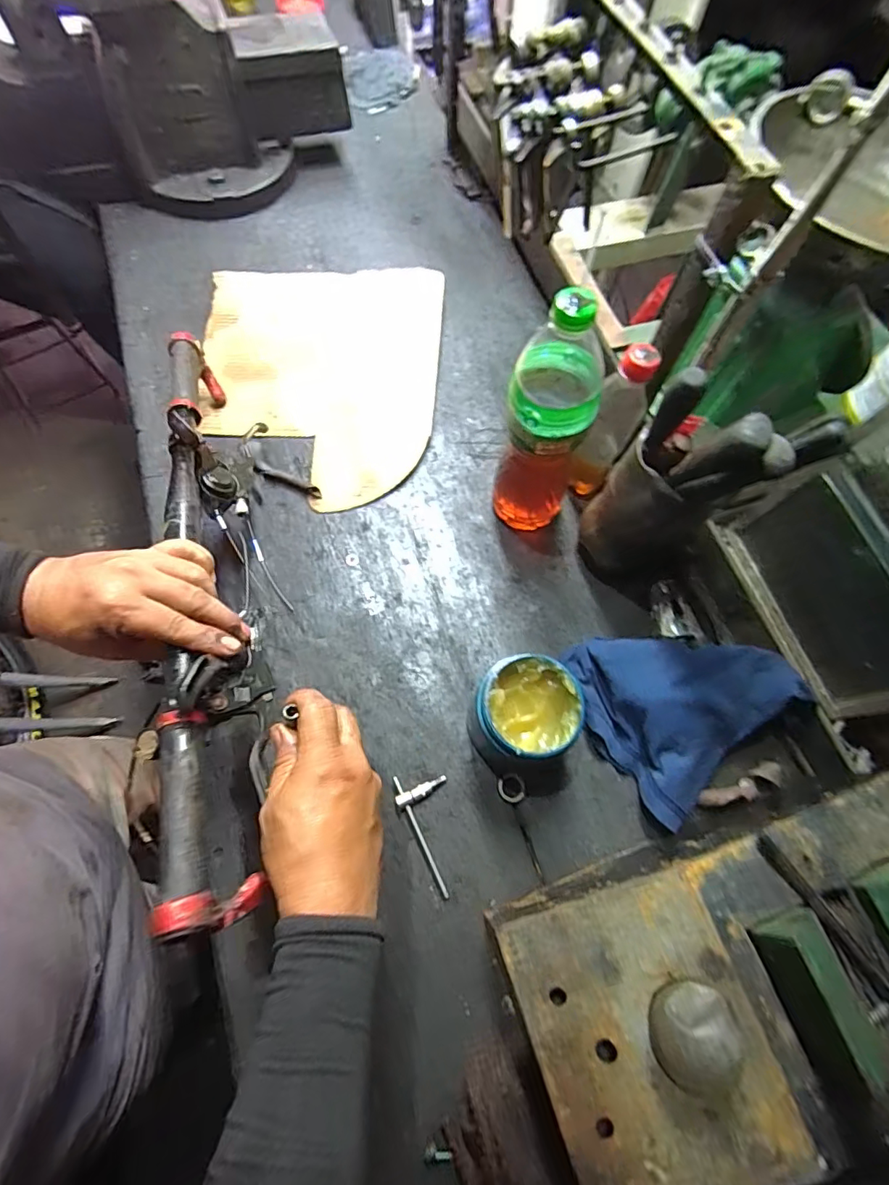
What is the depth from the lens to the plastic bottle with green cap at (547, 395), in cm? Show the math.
Opposite edges: (570, 286), (535, 531)
Real span across the view: about 23.7 cm
Span in pixels = sqrt((570 - 535)^2 + (531 - 286)^2) = 247 px
Focal length: about 510 px
Distance from the camera = focal length * real span / span in pixels = 510 * 23.7 / 247 = 48.9 cm
